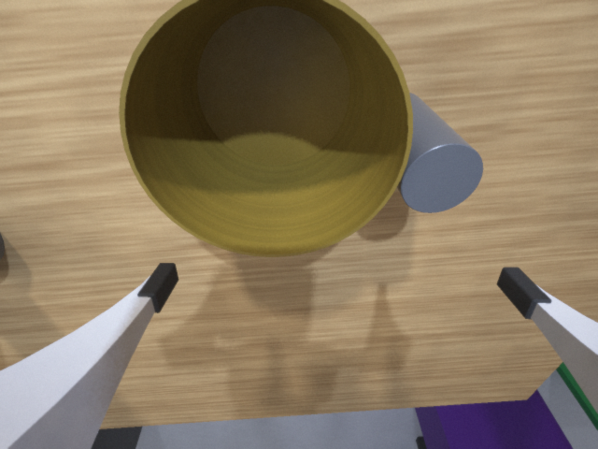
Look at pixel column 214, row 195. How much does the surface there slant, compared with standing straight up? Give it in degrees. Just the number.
6
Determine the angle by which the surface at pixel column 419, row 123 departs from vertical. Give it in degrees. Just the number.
0
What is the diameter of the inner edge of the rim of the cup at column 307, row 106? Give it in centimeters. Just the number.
9.2
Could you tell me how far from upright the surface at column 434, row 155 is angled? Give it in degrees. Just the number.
90
